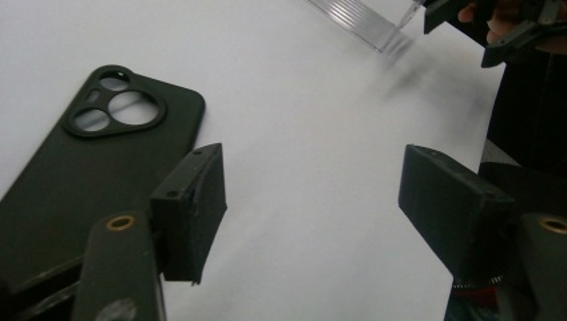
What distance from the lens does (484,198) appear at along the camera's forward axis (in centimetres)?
6.9

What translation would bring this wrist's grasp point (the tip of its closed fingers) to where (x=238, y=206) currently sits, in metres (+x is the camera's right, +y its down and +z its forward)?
(-0.039, 0.028, 0.076)

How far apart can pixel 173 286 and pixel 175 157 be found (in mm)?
75

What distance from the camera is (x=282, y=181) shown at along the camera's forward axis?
0.21 metres

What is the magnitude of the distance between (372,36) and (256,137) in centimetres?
24.4

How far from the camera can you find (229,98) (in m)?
0.23

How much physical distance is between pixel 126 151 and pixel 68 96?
0.06 meters

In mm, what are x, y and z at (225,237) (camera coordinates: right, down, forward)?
(-35, 46, 174)

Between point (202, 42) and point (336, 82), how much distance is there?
13.4 cm

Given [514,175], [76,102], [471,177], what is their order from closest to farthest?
1. [471,177]
2. [76,102]
3. [514,175]

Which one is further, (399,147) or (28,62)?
(399,147)

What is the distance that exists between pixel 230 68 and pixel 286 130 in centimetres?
7.6

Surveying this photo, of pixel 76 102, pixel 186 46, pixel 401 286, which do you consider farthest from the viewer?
pixel 186 46

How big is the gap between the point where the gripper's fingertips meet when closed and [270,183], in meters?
0.10

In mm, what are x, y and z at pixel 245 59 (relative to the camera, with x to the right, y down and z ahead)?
(-35, -93, 268)

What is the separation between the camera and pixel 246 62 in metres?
0.27

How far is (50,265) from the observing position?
0.13m

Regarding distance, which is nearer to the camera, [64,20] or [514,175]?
[64,20]

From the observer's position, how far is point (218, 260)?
16.6 cm

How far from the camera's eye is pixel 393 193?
23.9cm

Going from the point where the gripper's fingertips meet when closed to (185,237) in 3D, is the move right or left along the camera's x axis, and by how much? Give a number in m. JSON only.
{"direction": "left", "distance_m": 0.035}

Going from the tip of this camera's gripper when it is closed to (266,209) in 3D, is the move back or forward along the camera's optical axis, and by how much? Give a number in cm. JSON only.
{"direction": "forward", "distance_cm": 8.2}

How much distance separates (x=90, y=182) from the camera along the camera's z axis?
0.506ft

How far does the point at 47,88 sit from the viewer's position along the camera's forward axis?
18.7 centimetres

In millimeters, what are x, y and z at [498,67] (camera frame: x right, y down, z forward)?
(340, -148, 456)

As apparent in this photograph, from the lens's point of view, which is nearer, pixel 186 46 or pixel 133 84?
pixel 133 84

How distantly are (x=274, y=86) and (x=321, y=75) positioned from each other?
59 mm
